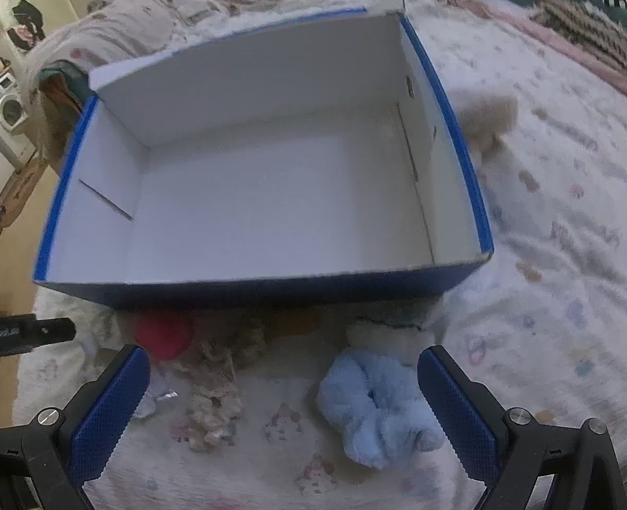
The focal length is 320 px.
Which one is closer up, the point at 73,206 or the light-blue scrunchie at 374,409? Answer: The light-blue scrunchie at 374,409.
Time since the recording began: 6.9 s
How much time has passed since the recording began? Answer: 6.9 s have passed since the recording began.
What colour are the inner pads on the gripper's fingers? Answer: The inner pads are dark blue.
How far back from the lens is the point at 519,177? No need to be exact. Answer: Approximately 30 cm.
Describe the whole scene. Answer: An open, empty box with a white inside rests on a pale patterned cloth, with a fluffy light-blue item, a round red item and a crumpled beige item in front of it. Two black gripper fingers reach in from the bottom corners. More fabric is bunched up behind the box, and part of a room shows at the upper left.
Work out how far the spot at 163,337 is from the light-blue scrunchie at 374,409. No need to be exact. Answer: Approximately 18 cm.
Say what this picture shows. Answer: A gripper is held over a patterned cloth where an open box and several small soft items are lying.
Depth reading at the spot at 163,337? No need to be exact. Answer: Approximately 25 cm.
